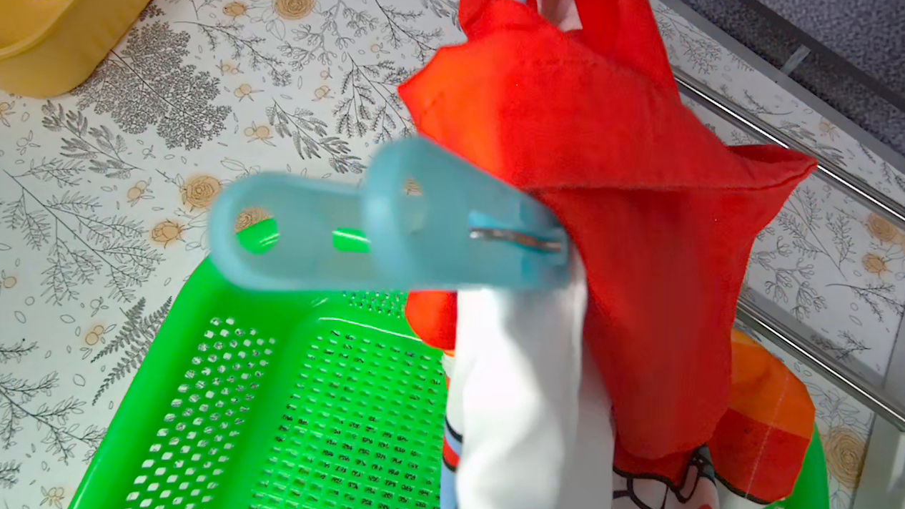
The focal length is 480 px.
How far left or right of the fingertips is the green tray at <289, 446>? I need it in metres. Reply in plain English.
The TCP must translate sideways to align with the green tray at <289, 446>, by 0.146 metres to the left.
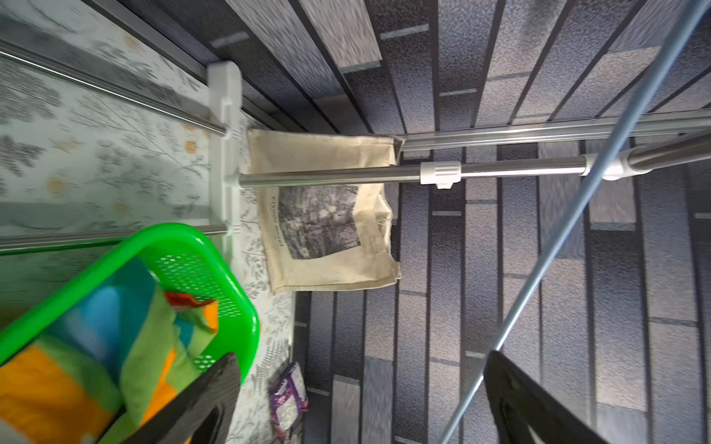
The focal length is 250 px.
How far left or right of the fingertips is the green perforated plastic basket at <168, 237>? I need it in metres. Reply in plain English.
The TCP must translate sideways to align with the green perforated plastic basket at <168, 237>, by 0.218 metres to the left.
